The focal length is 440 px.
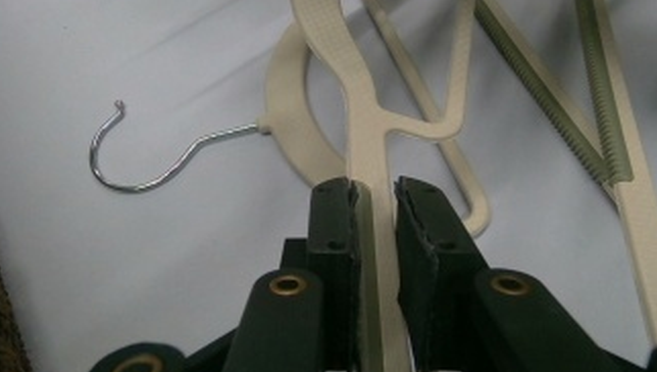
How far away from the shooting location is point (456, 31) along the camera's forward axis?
0.659 ft

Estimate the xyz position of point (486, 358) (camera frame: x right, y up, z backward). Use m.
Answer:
(0.024, -0.027, -0.068)

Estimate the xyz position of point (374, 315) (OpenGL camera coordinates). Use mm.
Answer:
(9, -26, -87)

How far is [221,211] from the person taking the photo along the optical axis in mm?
180

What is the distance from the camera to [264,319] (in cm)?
6.2

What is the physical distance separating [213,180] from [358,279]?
11.9cm

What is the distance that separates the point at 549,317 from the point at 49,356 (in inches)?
6.63

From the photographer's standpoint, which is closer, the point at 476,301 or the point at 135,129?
the point at 476,301

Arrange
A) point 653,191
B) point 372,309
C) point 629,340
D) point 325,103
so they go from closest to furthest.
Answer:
point 372,309, point 629,340, point 653,191, point 325,103

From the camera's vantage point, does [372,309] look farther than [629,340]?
No

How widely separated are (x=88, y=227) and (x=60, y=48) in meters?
0.116

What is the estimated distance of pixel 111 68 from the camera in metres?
0.226

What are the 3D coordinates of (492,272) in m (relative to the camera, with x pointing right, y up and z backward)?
(0.027, -0.014, -0.072)

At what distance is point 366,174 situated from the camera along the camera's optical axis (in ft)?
0.347

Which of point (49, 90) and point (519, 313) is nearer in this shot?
point (519, 313)

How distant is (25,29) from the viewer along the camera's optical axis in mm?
247

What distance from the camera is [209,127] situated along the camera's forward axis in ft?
0.662

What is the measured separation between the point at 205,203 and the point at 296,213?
3.9cm

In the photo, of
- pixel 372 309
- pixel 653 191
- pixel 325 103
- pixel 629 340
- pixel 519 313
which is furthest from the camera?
pixel 325 103

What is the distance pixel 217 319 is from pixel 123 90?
0.127m

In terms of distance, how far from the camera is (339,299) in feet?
0.252

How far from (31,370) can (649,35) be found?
0.952 ft

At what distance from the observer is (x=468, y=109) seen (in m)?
0.193
